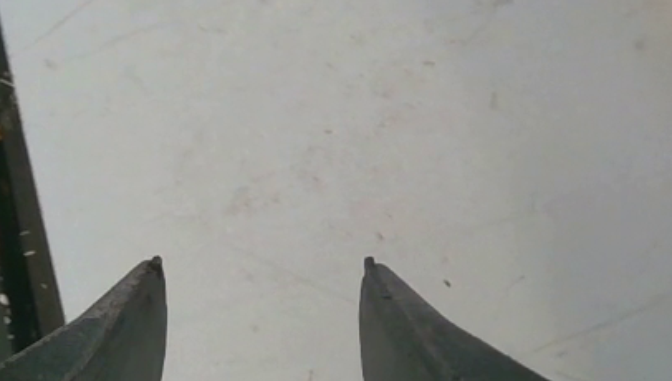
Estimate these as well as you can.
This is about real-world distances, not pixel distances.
**Distance, pixel x=542, y=272 to pixel x=648, y=274?**
4.8 centimeters

**farther from camera: pixel x=371, y=335 or pixel x=106, y=70?**
pixel x=106, y=70

**Q: distance between pixel x=86, y=252 and pixel x=474, y=105?**
21.4 centimeters

**What's the range from the camera to pixel x=648, y=274?**
34.6 centimeters

**Is pixel x=86, y=252 less than 80 centimeters away from where the picture was taken? (yes/no)**
yes

